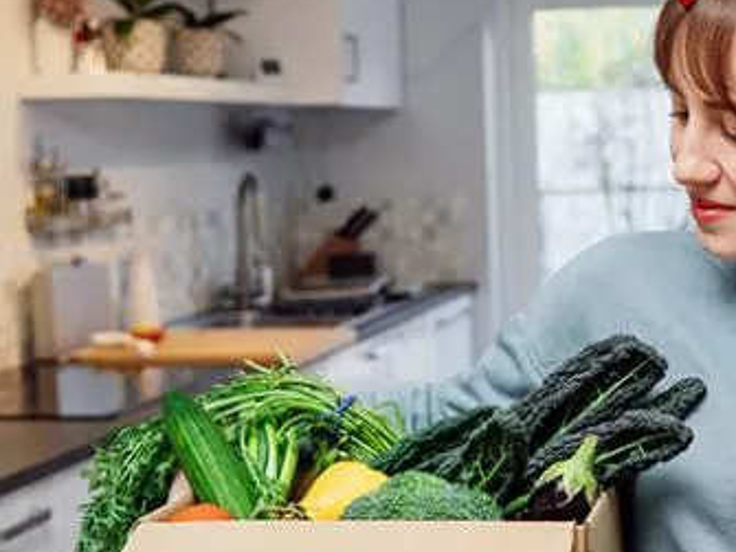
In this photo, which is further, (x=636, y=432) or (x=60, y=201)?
(x=60, y=201)

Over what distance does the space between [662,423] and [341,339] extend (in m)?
3.17

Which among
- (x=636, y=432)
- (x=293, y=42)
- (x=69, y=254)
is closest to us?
(x=636, y=432)

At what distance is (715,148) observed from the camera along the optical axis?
3.80ft

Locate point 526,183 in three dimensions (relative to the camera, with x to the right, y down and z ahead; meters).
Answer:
(0.55, -0.32, 5.92)

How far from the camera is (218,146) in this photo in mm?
5432

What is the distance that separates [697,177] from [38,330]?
3103 mm

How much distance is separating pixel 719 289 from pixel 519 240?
15.4 ft

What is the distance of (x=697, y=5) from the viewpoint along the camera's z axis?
117 centimetres

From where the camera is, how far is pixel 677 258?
131cm

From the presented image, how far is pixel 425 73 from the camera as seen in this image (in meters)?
5.84

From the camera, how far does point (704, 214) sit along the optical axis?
1.17 meters

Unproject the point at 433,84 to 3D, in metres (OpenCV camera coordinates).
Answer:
(0.23, -0.65, 5.84)

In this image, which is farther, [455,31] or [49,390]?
[455,31]

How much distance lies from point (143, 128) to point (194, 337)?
825 mm

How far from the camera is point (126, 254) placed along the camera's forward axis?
453 cm

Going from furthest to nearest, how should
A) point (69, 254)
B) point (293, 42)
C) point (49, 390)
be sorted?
point (293, 42) > point (69, 254) > point (49, 390)

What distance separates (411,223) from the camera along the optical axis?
19.4 ft

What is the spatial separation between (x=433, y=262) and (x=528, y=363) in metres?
4.56

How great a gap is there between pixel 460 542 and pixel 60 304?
10.6ft

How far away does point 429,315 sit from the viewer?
5.19 m

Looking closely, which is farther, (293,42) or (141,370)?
(293,42)

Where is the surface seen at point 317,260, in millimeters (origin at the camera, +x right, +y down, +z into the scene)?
(-165, -51, 5738)
